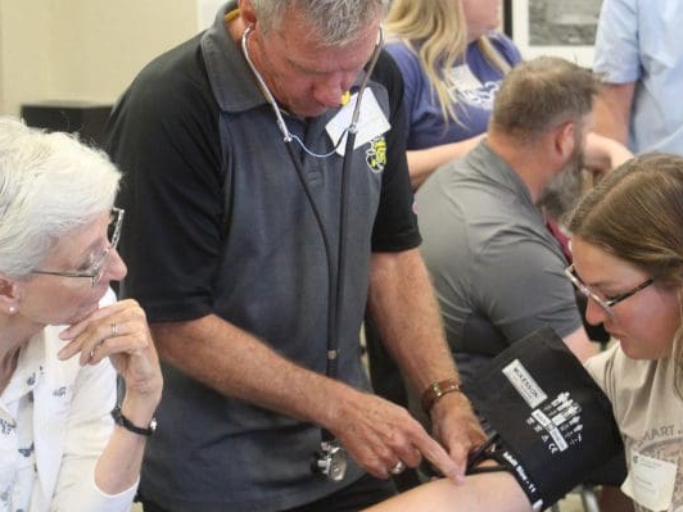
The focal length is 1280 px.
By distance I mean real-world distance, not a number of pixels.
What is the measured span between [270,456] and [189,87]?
1.93 feet

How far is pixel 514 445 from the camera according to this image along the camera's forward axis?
1.88 metres

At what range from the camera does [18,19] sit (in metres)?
6.93

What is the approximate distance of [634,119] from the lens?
3.96m

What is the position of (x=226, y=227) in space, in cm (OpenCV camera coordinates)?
(-18, -4, 197)

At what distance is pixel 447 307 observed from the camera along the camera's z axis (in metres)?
2.73

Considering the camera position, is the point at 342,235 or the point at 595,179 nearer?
the point at 342,235

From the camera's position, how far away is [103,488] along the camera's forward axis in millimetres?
1765

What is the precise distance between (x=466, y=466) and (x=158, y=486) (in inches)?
19.5

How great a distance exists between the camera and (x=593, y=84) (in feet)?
9.20

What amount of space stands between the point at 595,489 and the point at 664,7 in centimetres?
151

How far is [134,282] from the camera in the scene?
6.47 ft

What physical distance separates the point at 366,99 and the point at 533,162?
75 centimetres

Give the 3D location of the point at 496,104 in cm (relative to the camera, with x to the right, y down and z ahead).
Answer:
(34, -33, 279)

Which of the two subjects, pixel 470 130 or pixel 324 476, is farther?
pixel 470 130

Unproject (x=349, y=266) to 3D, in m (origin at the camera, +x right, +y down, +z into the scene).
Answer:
(0.01, 0.02, 2.08)

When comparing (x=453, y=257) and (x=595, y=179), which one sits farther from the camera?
(x=595, y=179)

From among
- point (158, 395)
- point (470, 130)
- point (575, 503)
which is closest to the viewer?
point (158, 395)

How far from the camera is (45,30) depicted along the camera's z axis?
7.11 metres

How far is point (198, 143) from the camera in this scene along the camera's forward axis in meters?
1.92

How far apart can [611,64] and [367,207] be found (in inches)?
79.3

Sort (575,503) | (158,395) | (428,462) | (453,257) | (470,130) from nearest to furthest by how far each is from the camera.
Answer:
1. (158,395)
2. (428,462)
3. (453,257)
4. (470,130)
5. (575,503)

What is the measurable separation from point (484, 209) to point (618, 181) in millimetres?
977
